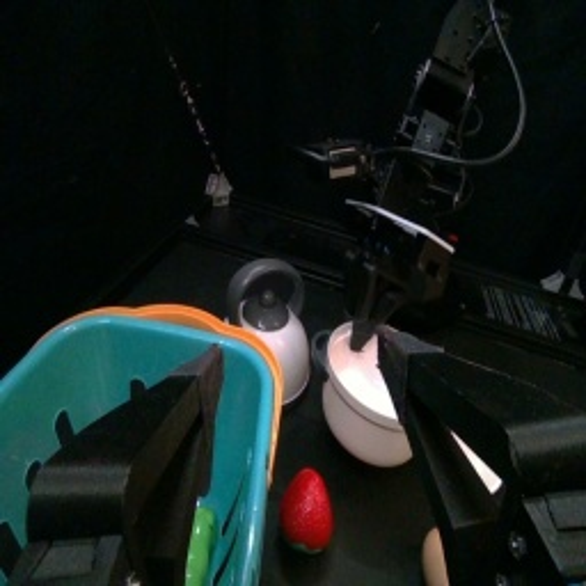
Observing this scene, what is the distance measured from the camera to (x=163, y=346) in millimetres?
288

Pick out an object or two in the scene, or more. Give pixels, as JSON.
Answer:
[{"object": "teal basket", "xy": [101, 408]}]

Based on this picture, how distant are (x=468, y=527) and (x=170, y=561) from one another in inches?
3.26

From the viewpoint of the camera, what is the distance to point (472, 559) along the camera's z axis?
3.84 inches

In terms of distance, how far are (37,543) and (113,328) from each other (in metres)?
0.235

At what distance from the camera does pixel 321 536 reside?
0.291 metres

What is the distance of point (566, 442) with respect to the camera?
7.2 cm

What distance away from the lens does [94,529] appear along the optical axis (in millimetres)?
69

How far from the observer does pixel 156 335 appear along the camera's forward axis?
286 millimetres

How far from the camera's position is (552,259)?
72.2 centimetres

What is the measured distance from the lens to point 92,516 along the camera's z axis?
6.8 cm

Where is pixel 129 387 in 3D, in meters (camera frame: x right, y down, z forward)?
(-0.138, 0.058, 0.298)

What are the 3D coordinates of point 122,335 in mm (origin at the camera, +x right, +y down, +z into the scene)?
(-137, 24, 285)
